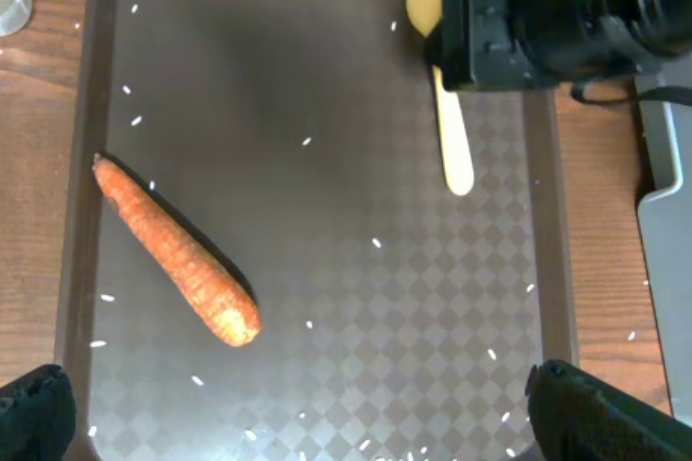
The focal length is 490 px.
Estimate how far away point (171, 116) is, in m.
0.290
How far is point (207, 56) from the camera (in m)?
0.301
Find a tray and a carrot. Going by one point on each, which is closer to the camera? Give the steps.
Tray: pixel (252, 36), depth ≈ 30.8 cm
Carrot: pixel (219, 299), depth ≈ 24.9 cm
Compare the depths: 24.9 < 30.8
Closer: carrot
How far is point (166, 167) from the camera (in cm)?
28.4
